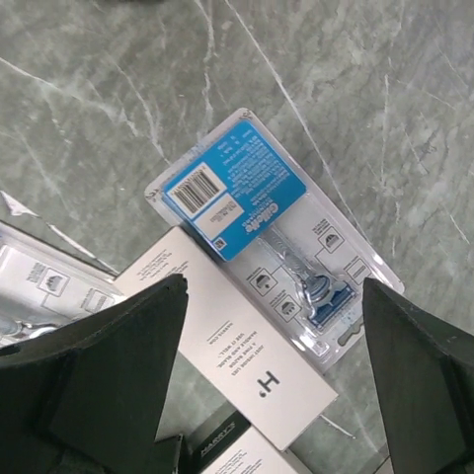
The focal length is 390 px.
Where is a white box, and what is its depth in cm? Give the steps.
Position in the image: (229, 341)
Edge pixels: (145, 253), (310, 422)
Size in the image = √((310 - 145)² + (422 - 253)²) = 236 px
Physical size ≈ 16.2 cm
Depth = focal length × physical size / size in the image = 390 × 16.2 / 236 = 26.8 cm
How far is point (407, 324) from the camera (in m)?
0.095
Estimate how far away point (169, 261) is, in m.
0.253
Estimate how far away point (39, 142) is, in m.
0.272
